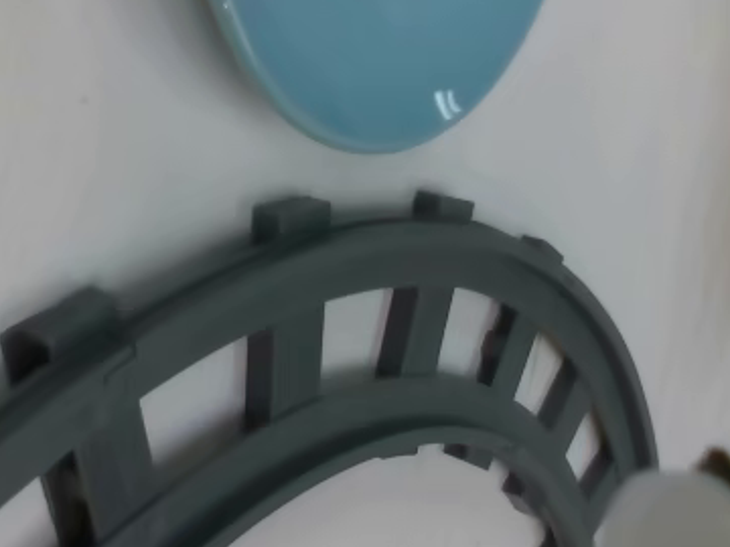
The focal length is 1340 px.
Is the separation between point (327, 543) and the camera under 11 centimetres? No.
Which one is closer up, point (258, 313) or point (388, 165)? Point (258, 313) is nearer the lens.
Which of the two, point (45, 288) or point (505, 106), is further from the camera? Point (505, 106), by depth.
Now determine: point (522, 351) or point (234, 442), which is farther from the camera? Point (522, 351), by depth.
Judging from the image, how far is point (505, 106) from point (258, 313)? About 7.4 centimetres.
